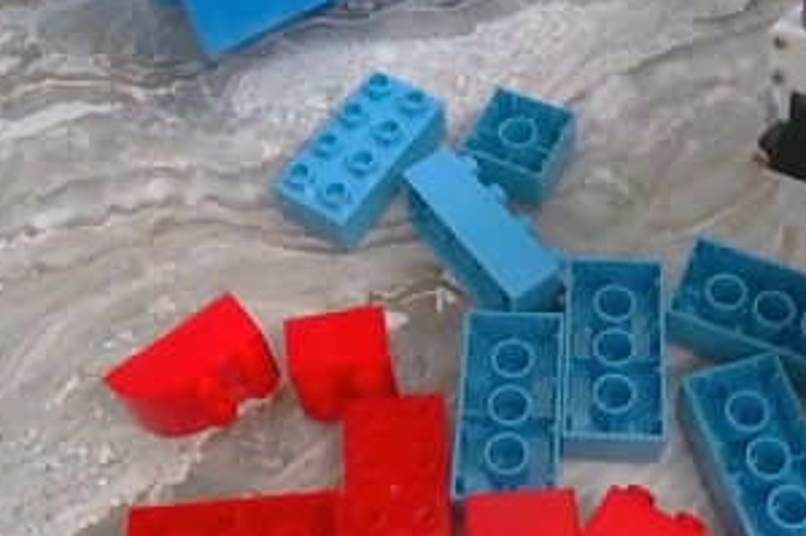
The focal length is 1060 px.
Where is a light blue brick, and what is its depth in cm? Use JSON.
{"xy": [491, 251], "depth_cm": 34.3}
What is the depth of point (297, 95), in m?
0.420
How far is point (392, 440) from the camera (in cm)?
32.4
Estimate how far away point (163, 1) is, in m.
0.447
